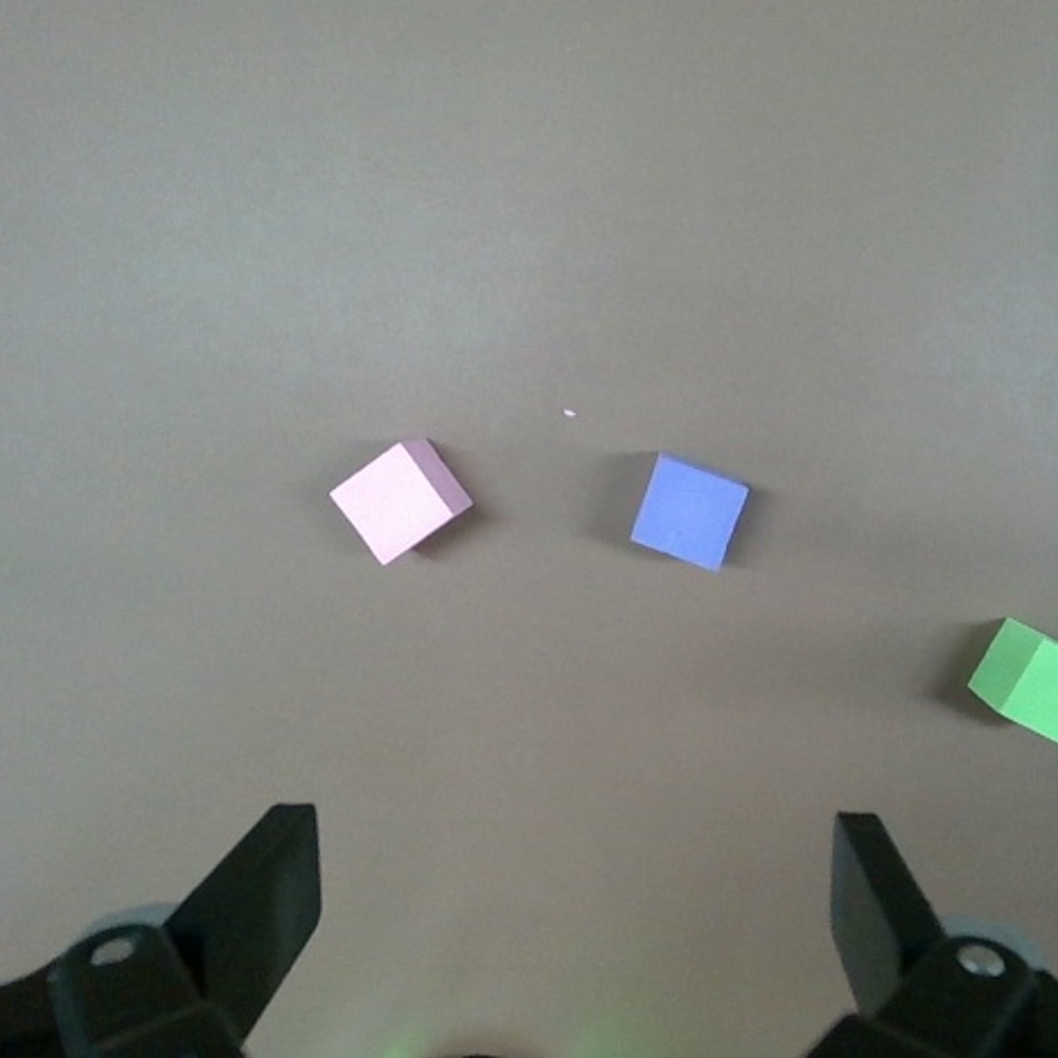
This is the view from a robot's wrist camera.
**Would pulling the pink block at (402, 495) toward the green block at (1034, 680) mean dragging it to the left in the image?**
No.

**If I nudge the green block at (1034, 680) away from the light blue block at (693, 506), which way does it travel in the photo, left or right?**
Right.

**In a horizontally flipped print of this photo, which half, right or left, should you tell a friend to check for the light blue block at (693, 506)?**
Left.

